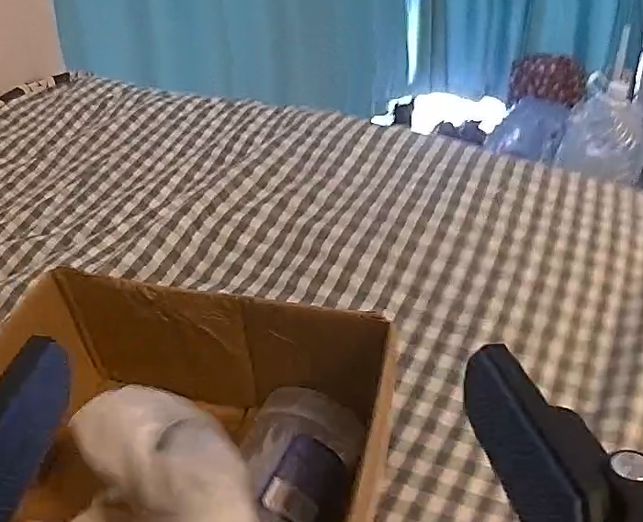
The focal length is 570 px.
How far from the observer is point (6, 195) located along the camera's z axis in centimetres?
54.4

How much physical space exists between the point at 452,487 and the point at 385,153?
13.48 inches

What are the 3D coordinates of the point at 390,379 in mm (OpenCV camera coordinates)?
(33, 56, 264)

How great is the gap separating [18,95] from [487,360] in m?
0.774

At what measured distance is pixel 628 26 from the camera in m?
1.701

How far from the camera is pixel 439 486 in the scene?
316 mm

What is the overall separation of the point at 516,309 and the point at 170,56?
36.66 inches

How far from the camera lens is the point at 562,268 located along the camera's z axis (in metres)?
0.422

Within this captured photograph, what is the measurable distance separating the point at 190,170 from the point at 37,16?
1.347 ft

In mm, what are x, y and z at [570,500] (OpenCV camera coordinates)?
(41, 40, 80)

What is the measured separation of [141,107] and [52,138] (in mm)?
128

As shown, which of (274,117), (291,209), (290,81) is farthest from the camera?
(290,81)

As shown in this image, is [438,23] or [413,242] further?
[438,23]

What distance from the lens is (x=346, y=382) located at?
0.314 metres

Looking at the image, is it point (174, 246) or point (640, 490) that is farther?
point (174, 246)

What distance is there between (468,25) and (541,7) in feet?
0.988

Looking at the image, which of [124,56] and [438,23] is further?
[438,23]

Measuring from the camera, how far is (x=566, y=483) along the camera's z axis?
0.272 ft

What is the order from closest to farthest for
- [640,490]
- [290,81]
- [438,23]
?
1. [640,490]
2. [290,81]
3. [438,23]

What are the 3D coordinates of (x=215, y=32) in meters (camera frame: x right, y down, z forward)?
(-0.230, -0.502, 1.159)

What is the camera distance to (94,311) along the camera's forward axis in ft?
1.103

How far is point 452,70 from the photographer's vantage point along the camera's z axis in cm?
215.6

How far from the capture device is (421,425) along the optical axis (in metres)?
0.348
